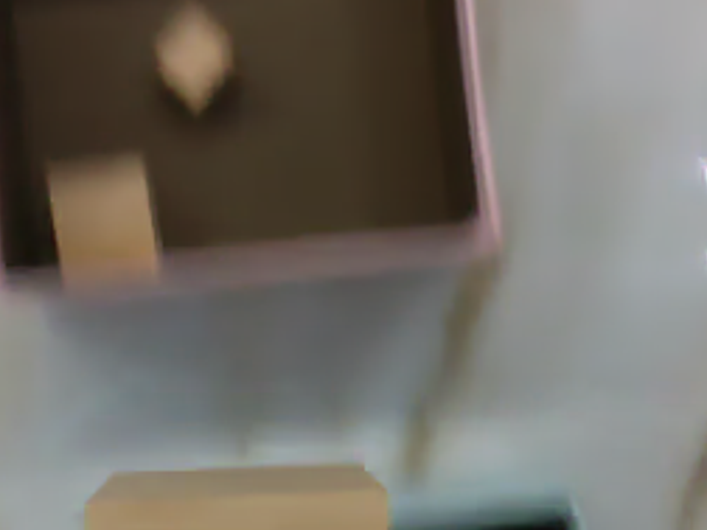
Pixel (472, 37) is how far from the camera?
0.359 m.
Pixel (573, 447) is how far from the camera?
0.425 m.
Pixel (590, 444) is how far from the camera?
0.425 m.
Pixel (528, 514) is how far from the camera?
0.362 m.
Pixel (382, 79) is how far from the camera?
0.422 m.
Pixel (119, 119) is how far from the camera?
0.416 m.
